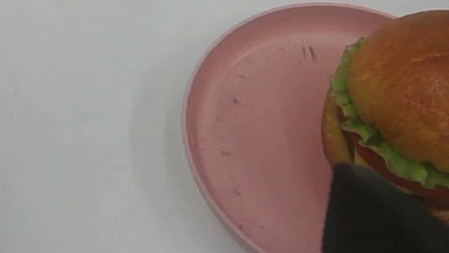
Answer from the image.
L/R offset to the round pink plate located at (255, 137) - Right by 2.7 inches
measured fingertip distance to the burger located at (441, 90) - 9.0 inches
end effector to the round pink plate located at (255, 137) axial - 9.6 inches
